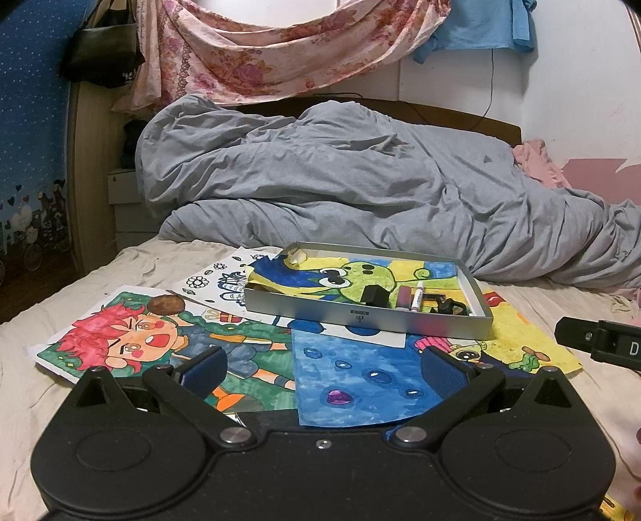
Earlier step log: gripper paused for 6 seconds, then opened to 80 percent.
Q1. Quick one: depth of point column 73, row 237?
A1. around 85.3 centimeters

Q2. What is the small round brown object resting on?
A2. A colourful picture

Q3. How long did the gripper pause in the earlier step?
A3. The gripper paused for 6 seconds.

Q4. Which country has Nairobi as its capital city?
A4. Nairobi is the capital of Kenya.

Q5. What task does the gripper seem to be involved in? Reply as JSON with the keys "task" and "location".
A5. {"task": "picking up or sorting small objects", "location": "bed"}

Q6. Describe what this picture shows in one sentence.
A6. A black gripper faces a bed with a rumpled grey duvet, where colourful cartoon-like pictures lie spread out around a shallow grey tray holding a few small items.

Q7. Which is the far one, the white marker @ column 418, row 295 or the shallow silver metal tray @ column 361, row 317?
A7. the white marker

Q8. Which of these two is further from the camera: point column 417, row 182, the small black block @ column 373, row 297?
A8. point column 417, row 182

